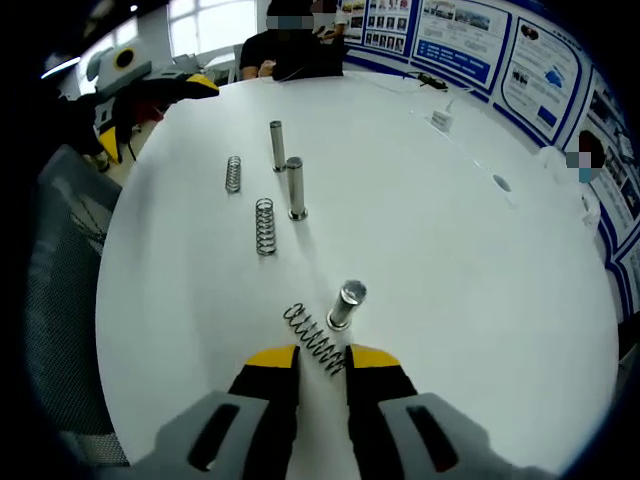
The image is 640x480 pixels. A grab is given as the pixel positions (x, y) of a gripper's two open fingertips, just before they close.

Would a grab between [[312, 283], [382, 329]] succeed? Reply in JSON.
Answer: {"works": true}

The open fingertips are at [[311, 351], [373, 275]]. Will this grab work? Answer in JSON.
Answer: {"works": true}

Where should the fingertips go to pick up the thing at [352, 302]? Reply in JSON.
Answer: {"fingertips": [[318, 296], [369, 325]]}

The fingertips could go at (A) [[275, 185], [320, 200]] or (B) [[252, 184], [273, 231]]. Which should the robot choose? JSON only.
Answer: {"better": "A", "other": "misses"}

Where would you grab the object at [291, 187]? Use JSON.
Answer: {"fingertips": [[284, 211], [304, 177]]}

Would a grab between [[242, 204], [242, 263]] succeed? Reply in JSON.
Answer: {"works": false, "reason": "misses"}

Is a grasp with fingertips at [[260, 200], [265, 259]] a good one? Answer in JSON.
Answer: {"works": true}

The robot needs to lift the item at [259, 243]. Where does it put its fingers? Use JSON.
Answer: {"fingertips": [[260, 264], [262, 197]]}

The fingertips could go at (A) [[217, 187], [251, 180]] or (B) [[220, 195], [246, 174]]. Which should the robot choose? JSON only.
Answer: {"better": "A", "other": "slips"}

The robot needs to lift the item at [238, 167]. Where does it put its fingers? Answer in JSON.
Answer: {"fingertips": [[216, 173], [254, 165]]}

